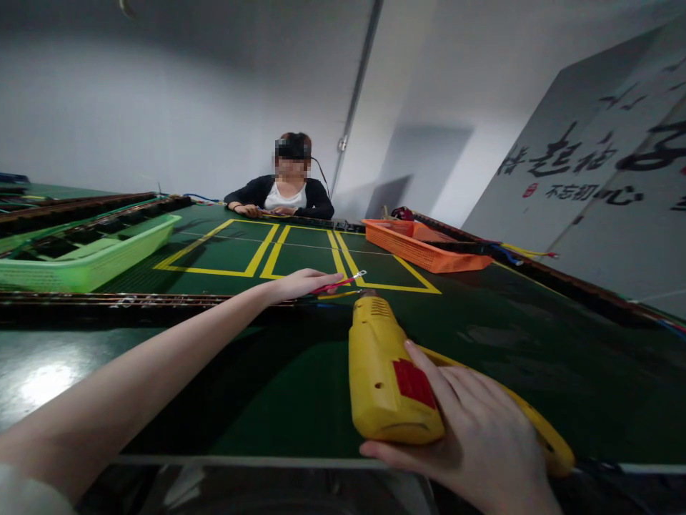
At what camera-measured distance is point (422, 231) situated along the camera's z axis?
3.230 feet

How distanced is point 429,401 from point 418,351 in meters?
0.058

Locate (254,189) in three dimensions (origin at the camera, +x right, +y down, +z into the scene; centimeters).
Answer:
(-47.4, -48.4, 117.2)

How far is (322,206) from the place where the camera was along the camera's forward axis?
4.165 ft

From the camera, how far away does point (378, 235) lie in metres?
0.822

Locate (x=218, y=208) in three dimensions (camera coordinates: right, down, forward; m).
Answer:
(-0.679, -0.358, 1.179)

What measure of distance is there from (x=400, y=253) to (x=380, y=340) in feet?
1.747

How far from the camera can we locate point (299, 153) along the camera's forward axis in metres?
1.158

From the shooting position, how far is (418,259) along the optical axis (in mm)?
698

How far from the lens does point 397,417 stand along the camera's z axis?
0.173 metres

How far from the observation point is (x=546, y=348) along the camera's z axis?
0.409m

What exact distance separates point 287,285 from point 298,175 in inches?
44.03

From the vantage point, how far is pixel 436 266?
2.157 ft

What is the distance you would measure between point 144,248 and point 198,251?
0.420 feet

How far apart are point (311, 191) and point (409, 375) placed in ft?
4.122

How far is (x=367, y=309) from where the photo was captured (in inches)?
12.42

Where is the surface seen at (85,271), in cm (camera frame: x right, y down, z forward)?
(-36.2, 2.5, 27.9)
